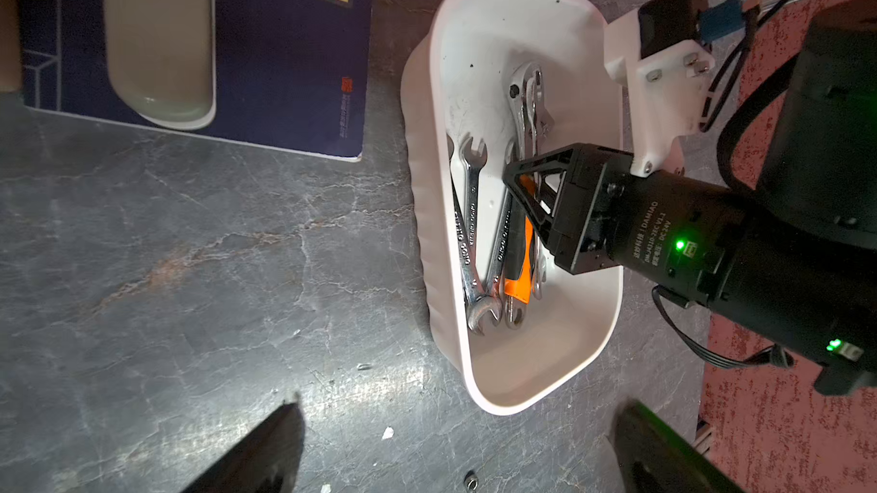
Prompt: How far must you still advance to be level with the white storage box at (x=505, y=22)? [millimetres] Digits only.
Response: 188

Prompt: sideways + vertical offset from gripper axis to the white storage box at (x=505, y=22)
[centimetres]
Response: 3.1 right, 10.8 up

